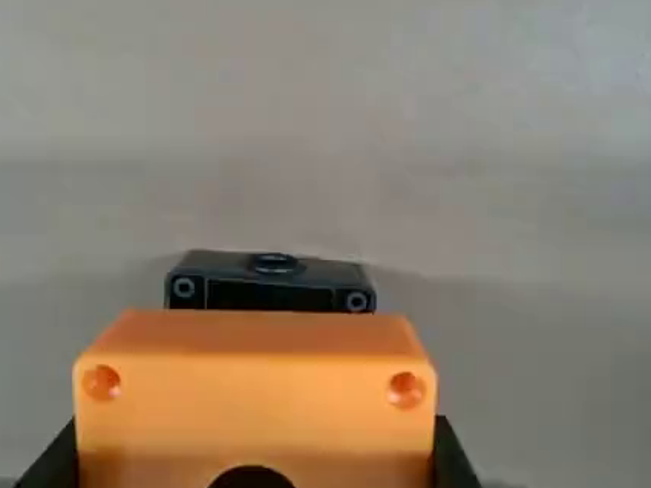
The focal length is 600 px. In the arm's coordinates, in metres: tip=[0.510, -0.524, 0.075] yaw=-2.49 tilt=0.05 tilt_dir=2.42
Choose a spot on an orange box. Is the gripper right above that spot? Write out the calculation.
Orange box: pixel (189, 396)
Where the gripper would land: (263, 430)
Offset right in the image ~ -0.013 m
Offset up in the image ~ 0.023 m
Image right, in the arm's axes = (cos(yaw), sin(yaw)) = (cos(-2.49), sin(-2.49)) = (-0.795, -0.606)
Image up, in the arm's axes = (-sin(yaw), cos(yaw)) = (0.606, -0.795)
Move = offset right * image right + offset up * image up = -0.013 * (-0.795, -0.606) + 0.023 * (0.606, -0.795) = (0.024, -0.010) m
New position = tip + move = (0.510, -0.524) + (0.024, -0.010) = (0.534, -0.534) m
Length of the move = sqrt(0.024**2 + (-0.010)**2) = 0.026 m
Lined up (within 0.02 m)? 0.026 >= 0.02, so no
